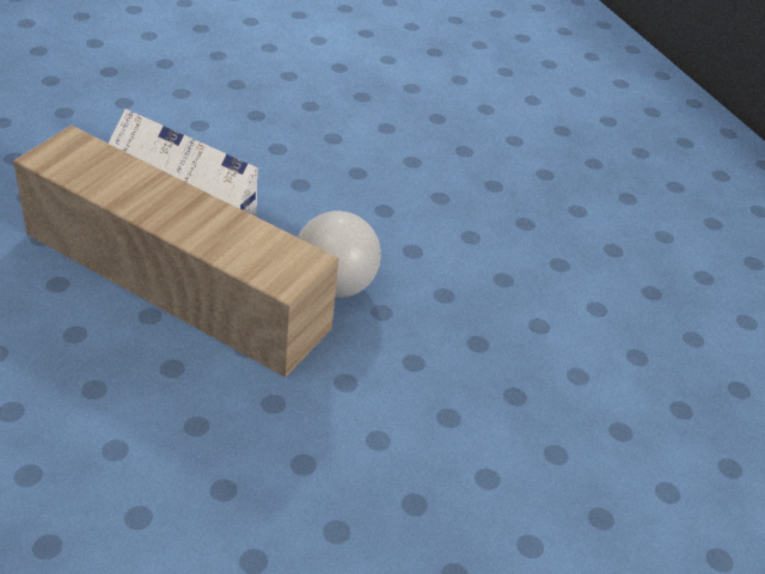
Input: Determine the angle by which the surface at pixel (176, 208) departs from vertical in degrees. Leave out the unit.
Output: 90
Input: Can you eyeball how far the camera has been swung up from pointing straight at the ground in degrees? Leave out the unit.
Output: 47
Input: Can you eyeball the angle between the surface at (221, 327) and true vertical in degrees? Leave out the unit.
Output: 0
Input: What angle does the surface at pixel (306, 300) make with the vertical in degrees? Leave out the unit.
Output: 0
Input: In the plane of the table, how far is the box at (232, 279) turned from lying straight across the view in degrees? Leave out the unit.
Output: 31
